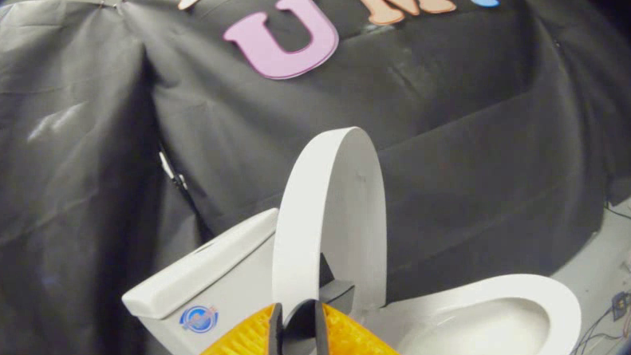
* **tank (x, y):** [210, 274]
